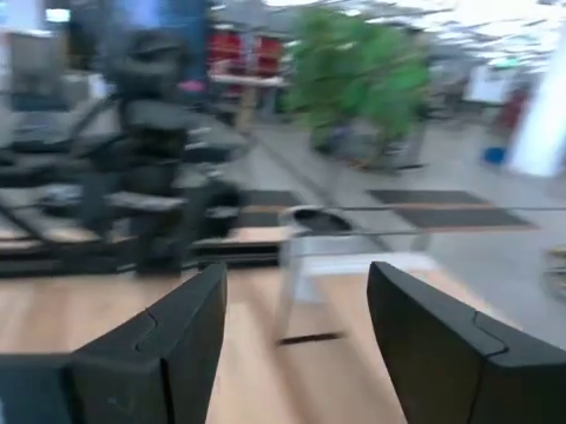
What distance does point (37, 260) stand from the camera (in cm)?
63.5

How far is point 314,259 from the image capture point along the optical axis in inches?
19.95

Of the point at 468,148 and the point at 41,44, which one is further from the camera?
the point at 468,148

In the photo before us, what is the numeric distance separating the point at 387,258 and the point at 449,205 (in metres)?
3.613

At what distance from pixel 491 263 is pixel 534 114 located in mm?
2697

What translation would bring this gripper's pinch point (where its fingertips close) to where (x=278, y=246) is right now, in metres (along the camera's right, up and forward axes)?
(-0.015, -0.056, 0.717)

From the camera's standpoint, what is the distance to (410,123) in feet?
1.824

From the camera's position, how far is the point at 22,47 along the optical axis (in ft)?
11.702

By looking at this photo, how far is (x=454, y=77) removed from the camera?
4.857 meters

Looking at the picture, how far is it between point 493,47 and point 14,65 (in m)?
5.273

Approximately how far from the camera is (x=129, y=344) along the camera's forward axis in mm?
59

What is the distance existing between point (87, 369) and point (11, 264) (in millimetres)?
732

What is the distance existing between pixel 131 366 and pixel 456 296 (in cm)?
49.4

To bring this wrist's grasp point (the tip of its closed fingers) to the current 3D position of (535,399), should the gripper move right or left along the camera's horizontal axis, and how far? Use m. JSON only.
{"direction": "right", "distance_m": 0.028}

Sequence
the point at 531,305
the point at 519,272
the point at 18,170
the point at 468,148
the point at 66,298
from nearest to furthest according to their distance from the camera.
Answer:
the point at 66,298 < the point at 18,170 < the point at 531,305 < the point at 519,272 < the point at 468,148

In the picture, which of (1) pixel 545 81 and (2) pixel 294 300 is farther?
(1) pixel 545 81

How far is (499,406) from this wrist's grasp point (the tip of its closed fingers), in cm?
6.0

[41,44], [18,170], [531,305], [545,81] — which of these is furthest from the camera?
[545,81]

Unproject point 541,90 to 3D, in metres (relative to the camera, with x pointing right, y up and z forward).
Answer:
(2.929, 1.385, 4.436)

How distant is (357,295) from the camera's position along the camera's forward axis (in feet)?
1.464

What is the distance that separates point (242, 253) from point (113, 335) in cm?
72.0

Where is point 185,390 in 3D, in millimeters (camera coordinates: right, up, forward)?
(-17, -32, 66)

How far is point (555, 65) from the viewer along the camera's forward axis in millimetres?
4281

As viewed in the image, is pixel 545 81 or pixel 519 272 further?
pixel 545 81

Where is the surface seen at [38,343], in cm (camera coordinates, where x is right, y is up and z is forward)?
(-33.0, -17.7, 49.0)

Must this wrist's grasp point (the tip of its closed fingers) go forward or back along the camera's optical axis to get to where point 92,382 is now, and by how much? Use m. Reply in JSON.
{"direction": "back", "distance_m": 0.073}

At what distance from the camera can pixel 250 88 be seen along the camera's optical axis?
4.350m
